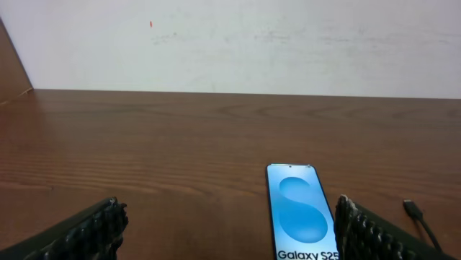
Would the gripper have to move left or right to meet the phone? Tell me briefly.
Right, judging by the image.
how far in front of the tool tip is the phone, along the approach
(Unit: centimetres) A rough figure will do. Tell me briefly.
14 cm or so.
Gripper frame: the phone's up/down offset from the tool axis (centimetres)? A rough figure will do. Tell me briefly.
Go 14 cm down.
